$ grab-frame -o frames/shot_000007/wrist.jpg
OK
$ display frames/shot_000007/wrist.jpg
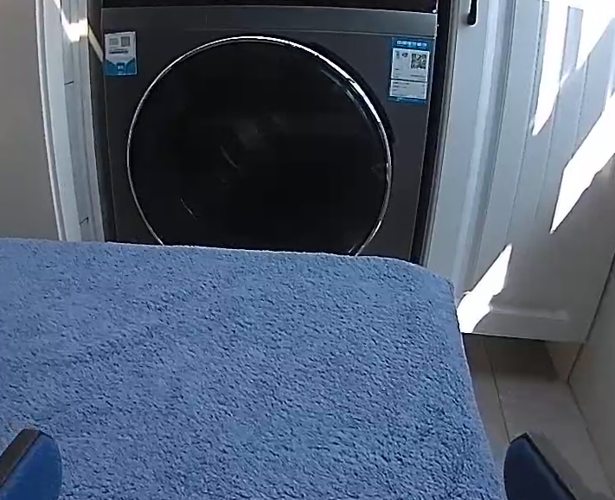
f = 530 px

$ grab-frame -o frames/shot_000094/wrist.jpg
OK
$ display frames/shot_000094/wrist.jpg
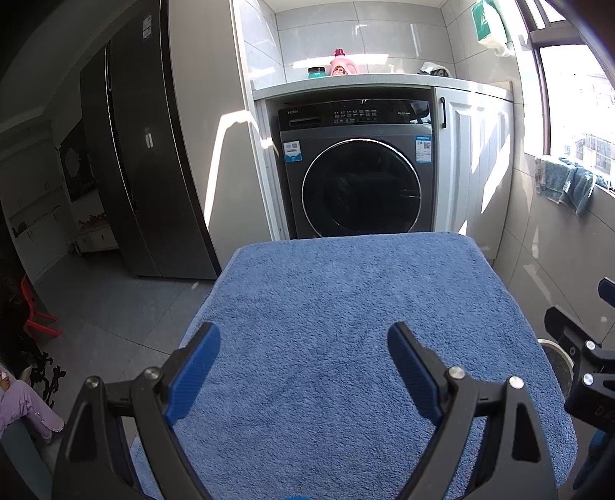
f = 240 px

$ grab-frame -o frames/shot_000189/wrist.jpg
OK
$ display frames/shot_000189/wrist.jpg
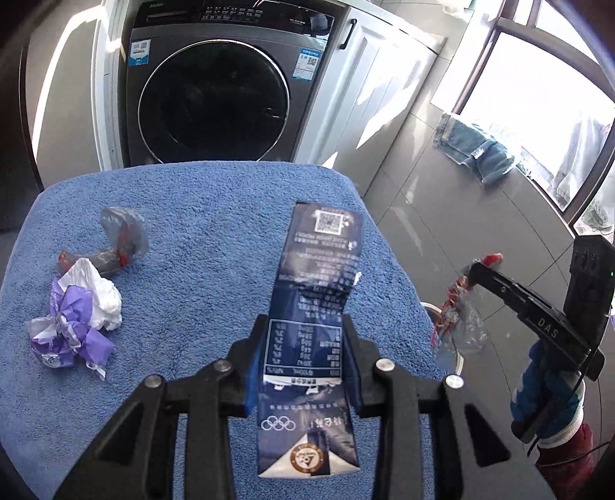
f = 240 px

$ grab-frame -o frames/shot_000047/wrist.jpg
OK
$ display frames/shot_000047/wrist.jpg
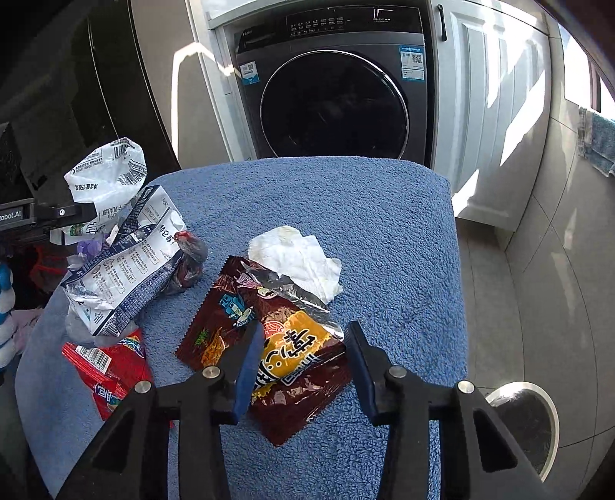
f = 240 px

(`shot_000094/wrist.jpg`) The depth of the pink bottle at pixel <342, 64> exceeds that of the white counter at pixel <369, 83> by 334 millimetres.
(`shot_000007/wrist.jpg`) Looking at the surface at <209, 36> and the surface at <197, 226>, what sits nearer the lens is the surface at <209, 36>.
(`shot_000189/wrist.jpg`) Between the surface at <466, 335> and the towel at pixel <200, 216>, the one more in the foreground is the surface at <466, 335>.
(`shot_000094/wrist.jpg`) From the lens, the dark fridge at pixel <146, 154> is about 929 millimetres away.
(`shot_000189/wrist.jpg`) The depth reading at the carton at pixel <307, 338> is 97 millimetres.
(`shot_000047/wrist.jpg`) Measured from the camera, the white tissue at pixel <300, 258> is 186 millimetres away.
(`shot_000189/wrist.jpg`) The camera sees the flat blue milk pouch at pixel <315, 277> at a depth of 105 millimetres.
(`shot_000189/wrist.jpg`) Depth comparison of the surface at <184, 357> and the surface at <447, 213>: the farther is the surface at <447, 213>.
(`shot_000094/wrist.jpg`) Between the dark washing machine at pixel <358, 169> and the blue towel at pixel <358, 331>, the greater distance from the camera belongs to the dark washing machine.
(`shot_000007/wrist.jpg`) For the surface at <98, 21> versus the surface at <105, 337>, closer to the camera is the surface at <105, 337>.
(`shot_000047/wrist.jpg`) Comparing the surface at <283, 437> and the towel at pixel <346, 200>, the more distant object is the towel at pixel <346, 200>.
